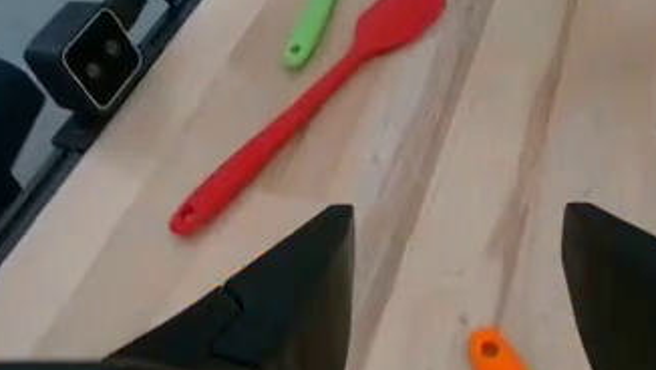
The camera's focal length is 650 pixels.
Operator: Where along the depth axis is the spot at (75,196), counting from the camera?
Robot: 14.1 inches
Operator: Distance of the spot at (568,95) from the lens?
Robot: 12.9 inches
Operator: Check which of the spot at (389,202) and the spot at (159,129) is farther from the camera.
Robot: the spot at (159,129)
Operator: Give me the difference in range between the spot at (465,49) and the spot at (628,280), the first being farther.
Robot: 11.0 inches
